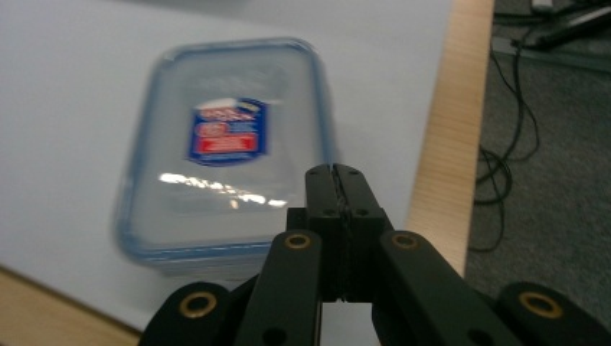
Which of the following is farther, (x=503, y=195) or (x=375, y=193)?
(x=503, y=195)

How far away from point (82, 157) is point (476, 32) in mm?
325

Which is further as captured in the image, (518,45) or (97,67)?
(518,45)

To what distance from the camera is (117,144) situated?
8.30 inches

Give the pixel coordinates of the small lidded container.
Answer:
(225, 153)

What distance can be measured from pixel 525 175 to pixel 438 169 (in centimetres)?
97.9

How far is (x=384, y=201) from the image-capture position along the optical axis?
0.604 feet

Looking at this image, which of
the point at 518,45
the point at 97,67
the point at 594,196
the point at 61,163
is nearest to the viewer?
the point at 61,163

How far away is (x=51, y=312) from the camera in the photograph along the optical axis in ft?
0.531

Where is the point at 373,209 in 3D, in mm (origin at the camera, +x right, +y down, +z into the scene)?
(18, 10, 82)

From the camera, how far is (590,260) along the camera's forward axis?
850mm

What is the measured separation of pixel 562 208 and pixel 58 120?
1.182 meters

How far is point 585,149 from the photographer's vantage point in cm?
101.5

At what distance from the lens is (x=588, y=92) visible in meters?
1.130

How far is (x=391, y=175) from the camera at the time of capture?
0.630 feet

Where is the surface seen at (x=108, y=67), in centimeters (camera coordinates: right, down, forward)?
(-15.7, -8.5, 24.9)

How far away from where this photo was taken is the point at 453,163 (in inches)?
8.23

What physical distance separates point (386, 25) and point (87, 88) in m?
0.244
